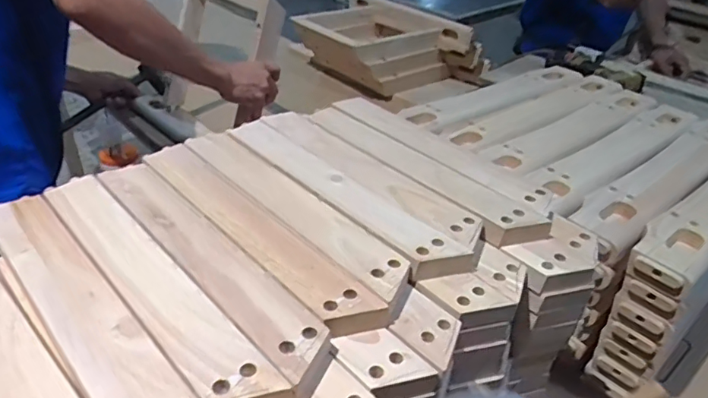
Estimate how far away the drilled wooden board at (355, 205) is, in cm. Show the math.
Endpoints: (231, 130), (464, 272)
Real span ≈ 25.5 cm
Span in the image = √((464 - 231)² + (272 - 130)²) = 273 px
Focal length ≈ 530 px
Distance from the camera = focal length × real span / span in the image = 530 × 25.5 / 273 = 49.5 cm
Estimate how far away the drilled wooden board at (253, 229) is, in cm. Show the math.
Endpoints: (150, 155), (373, 329)
Real span ≈ 23.6 cm
Span in the image = √((373 - 150)² + (329 - 155)²) = 283 px
Distance from the camera = focal length × real span / span in the image = 530 × 23.6 / 283 = 44.2 cm
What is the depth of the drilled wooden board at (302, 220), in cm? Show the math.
Endpoints: (210, 135), (404, 292)
Real span ≈ 22.1 cm
Span in the image = √((404 - 210)² + (292 - 135)²) = 250 px
Distance from the camera = focal length × real span / span in the image = 530 × 22.1 / 250 = 46.9 cm
